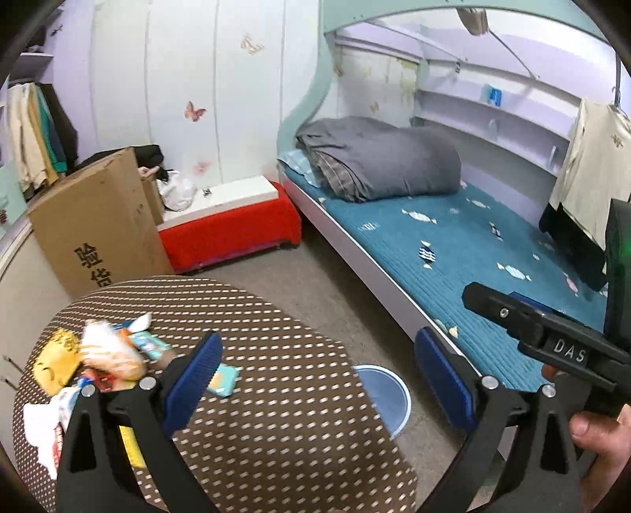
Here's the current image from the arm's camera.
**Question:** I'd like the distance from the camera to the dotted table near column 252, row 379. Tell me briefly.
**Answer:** Estimated at 21 centimeters.

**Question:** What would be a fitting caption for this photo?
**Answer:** A gripper reaches over a cluttered round table in a lived-in bedroom.

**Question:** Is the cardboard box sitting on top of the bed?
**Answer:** No, the cardboard box is beyond the round table, away from the bed.

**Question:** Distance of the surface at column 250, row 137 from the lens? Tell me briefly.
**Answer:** Close to 130 centimeters.

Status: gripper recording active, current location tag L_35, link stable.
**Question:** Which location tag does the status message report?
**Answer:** L_35

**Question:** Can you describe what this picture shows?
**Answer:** A gripper with blue-padded jaws is held in a bedroom with a patterned round table holding snack packets, a cardboard box, a red-covered chest and a bed with teal bedding.

